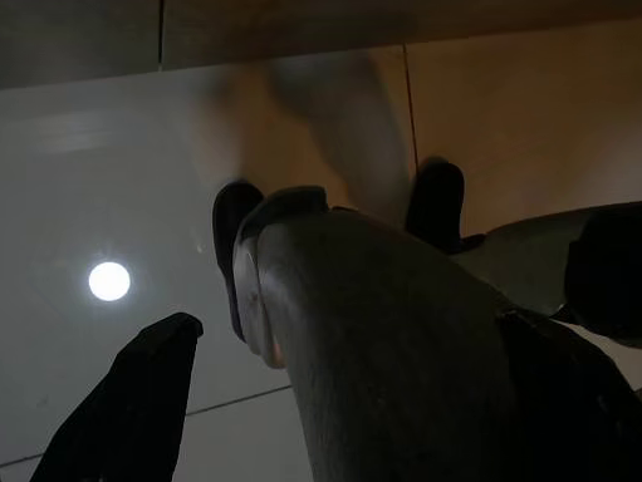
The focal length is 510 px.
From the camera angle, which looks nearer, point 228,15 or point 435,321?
point 435,321

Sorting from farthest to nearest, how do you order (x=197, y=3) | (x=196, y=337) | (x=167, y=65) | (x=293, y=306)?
1. (x=167, y=65)
2. (x=197, y=3)
3. (x=293, y=306)
4. (x=196, y=337)

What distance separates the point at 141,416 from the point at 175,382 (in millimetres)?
16

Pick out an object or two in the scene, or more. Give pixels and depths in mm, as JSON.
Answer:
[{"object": "tiled floor", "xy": [32, 188], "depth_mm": 539}]

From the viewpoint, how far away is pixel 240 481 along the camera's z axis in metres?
0.631

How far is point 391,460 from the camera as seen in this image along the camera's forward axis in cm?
10.2

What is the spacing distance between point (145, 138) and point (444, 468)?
53.2cm

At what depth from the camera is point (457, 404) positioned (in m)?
0.108

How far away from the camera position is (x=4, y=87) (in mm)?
506

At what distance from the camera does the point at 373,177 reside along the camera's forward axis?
24.60 inches

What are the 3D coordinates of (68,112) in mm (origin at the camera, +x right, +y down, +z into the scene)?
(-266, -136, 538)

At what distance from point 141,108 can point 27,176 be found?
0.460ft

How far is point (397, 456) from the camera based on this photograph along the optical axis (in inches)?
4.03

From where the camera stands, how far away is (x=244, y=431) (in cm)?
62.8

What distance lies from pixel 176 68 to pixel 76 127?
0.410 feet

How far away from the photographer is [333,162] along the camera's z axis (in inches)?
23.94

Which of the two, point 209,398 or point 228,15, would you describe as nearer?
point 228,15

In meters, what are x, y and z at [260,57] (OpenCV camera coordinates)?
(-0.064, -0.198, 0.555)
